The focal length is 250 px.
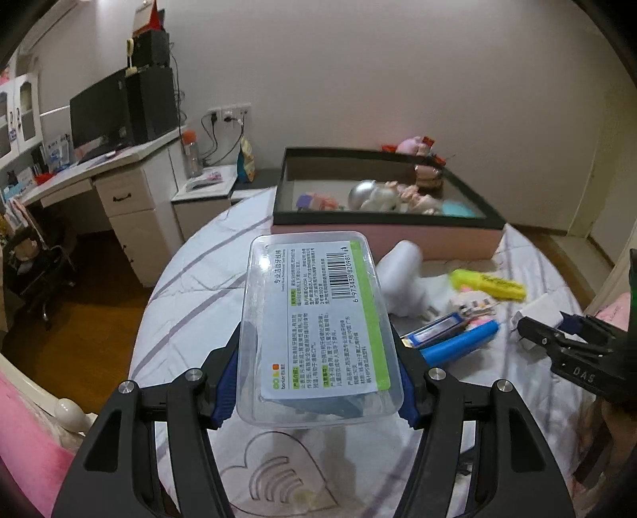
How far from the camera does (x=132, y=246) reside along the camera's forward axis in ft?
3.113

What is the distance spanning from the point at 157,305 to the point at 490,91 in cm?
190.0

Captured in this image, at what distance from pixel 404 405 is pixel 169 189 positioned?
1.199 m

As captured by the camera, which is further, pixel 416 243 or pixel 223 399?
pixel 416 243

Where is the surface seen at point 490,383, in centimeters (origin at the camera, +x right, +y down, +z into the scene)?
(14.3, 9.7, 14.1)

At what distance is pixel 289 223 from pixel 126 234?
1098 millimetres

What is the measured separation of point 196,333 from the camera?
178 millimetres

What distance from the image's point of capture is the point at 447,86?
3.278 ft

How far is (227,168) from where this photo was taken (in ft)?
3.964

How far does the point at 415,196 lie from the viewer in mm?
289

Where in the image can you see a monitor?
[104, 120]

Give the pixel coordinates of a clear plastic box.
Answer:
(319, 323)

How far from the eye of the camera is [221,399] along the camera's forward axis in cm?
6.9

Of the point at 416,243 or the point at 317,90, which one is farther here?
the point at 317,90

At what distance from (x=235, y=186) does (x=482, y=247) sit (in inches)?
43.69

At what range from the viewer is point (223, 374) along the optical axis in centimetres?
7.4

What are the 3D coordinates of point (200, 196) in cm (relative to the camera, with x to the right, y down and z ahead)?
(-50.6, -29.8, 99.7)

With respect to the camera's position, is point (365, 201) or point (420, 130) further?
point (420, 130)

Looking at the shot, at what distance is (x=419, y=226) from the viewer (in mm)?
227
